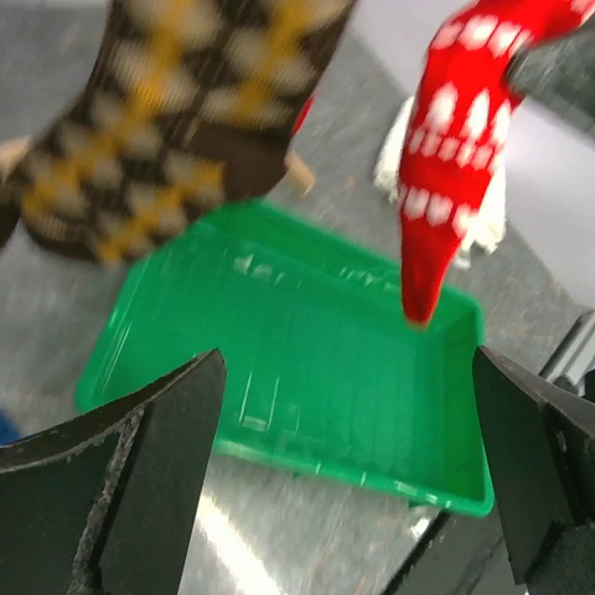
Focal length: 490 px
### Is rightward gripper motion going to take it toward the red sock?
yes

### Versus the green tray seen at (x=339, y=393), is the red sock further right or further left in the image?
right

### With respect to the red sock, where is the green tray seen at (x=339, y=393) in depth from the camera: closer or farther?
farther

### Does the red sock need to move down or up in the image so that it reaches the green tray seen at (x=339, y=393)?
down

